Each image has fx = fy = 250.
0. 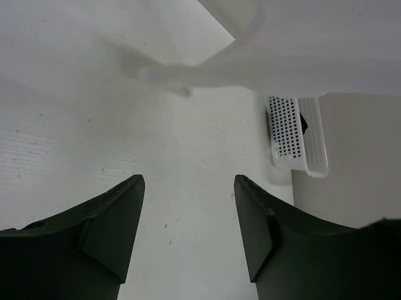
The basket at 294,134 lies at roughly sixty-five centimetres from the camera.
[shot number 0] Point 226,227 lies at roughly forty-nine centimetres from the camera.
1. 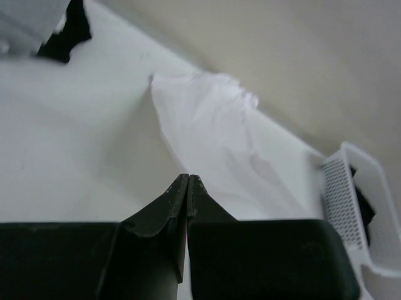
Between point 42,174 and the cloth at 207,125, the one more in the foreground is point 42,174.
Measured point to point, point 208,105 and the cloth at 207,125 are six centimetres apart.
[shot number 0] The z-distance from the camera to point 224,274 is forty-six centimetres.
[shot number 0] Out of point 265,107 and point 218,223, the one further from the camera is point 265,107.
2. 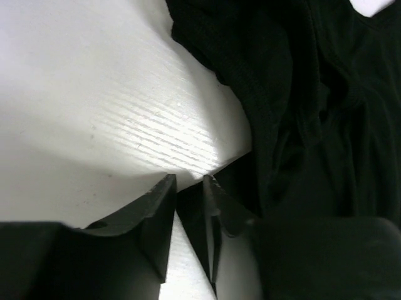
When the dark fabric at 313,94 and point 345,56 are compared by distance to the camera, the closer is the dark fabric at 313,94.
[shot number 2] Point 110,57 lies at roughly thirteen centimetres from the camera.
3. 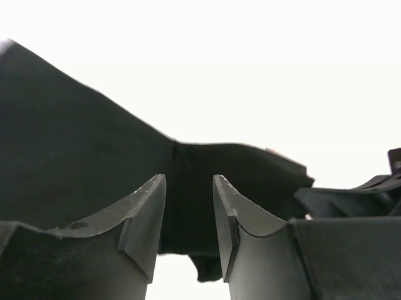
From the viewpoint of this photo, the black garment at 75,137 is twenty-five centimetres away.
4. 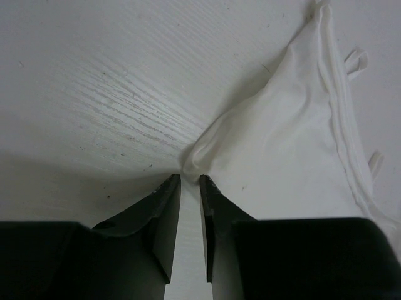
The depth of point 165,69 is fourteen centimetres.
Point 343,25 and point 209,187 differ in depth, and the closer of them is point 209,187.
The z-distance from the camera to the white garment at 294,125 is twenty-two centimetres.
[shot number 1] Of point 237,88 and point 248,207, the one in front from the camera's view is point 248,207.
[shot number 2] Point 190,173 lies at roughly sixteen centimetres from the camera.
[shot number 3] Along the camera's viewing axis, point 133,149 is thirty centimetres out.
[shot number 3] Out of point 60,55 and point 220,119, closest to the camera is point 60,55.
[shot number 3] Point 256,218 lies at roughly eight centimetres from the camera.
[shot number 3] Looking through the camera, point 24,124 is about twenty-one centimetres away.
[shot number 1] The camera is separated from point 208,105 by fifty-eight centimetres.
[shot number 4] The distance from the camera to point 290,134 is twenty-two centimetres.
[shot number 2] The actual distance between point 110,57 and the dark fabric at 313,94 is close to twelve centimetres.
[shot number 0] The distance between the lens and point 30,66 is twenty-six centimetres.
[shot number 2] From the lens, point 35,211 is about twelve centimetres away.
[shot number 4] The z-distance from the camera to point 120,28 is twelve centimetres.
